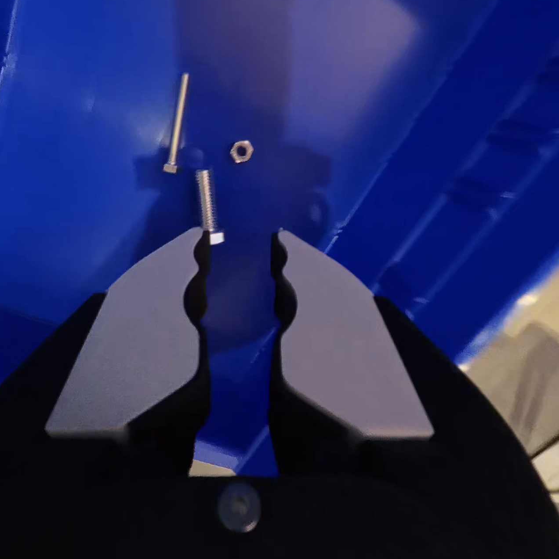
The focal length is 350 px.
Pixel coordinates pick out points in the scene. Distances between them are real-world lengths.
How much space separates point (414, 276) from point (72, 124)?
0.169 meters

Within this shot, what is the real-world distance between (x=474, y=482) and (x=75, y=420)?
67 mm

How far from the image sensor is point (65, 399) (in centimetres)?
6.4

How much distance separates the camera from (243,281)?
0.213 metres

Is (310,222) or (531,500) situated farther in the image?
(310,222)

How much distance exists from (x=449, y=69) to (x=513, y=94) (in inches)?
1.85

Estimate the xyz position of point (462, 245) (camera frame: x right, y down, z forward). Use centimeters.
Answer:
(6.6, -1.3, 13.9)

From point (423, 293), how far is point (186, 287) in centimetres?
9.6

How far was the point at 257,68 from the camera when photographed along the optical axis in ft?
0.521

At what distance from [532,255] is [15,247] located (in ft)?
0.757

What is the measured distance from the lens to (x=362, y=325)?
88 mm

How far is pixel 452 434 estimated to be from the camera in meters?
0.067

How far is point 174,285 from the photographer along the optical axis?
0.094m

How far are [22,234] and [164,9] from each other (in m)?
0.133

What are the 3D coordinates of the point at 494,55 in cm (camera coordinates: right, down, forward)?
(8.8, -9.5, 15.4)

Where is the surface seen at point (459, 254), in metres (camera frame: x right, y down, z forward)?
(0.065, -0.010, 0.138)

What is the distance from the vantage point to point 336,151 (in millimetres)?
185

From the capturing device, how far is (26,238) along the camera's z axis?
6.96 inches

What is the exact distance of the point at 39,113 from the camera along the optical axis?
0.150m
